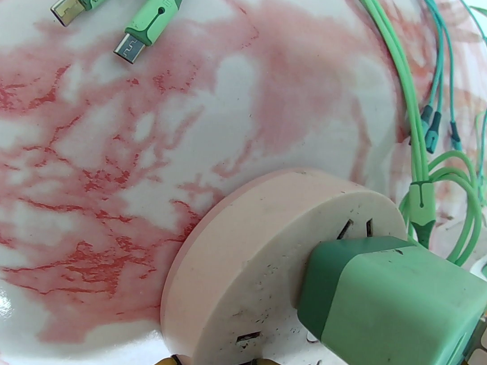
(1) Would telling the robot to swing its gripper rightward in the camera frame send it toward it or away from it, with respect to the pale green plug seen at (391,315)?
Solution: Toward it
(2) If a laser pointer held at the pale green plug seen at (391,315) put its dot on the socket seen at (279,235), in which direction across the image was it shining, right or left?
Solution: Left
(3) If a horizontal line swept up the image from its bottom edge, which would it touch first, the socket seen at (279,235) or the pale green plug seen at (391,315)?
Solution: The pale green plug
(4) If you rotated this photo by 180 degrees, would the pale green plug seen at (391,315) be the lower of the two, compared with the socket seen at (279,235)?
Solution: No
